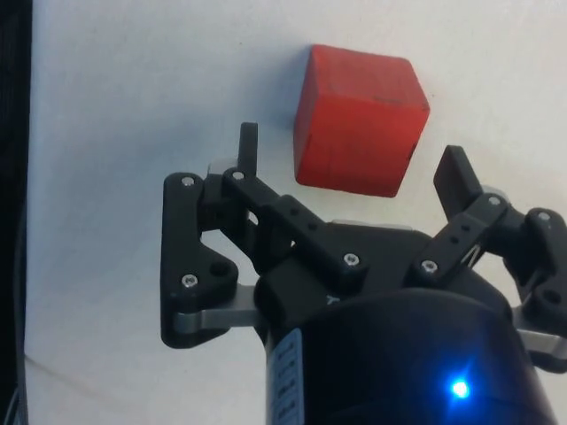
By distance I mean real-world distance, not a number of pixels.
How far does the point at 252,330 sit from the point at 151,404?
134mm

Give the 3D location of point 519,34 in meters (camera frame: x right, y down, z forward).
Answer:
(0.112, -0.090, 0.259)

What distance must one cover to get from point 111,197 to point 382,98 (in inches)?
6.99

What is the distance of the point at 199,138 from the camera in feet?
0.976

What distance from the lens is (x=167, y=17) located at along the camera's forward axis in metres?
0.256

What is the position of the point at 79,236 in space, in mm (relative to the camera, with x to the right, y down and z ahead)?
(-131, 9, 344)

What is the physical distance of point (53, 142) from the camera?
300 mm

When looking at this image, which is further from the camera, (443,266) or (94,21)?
(94,21)

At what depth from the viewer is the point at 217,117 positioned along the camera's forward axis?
0.949ft

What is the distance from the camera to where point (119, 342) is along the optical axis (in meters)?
0.413

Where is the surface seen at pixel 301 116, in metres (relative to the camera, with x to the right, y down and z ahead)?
(0.008, -0.052, 0.264)

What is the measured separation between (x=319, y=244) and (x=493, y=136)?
0.192 m

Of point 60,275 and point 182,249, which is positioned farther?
point 60,275

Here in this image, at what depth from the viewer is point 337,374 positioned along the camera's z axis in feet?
0.354

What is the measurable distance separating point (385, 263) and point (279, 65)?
15.7cm

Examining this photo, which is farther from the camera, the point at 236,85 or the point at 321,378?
the point at 236,85

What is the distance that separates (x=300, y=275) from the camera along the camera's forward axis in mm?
143

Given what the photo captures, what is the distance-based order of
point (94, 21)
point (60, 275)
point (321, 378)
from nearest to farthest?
point (321, 378)
point (94, 21)
point (60, 275)

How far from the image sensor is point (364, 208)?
1.074 feet

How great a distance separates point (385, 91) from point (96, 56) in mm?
143

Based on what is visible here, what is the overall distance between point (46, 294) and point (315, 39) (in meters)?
0.256

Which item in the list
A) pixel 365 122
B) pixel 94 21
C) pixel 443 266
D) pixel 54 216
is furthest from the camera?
pixel 54 216

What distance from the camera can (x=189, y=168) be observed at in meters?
0.310
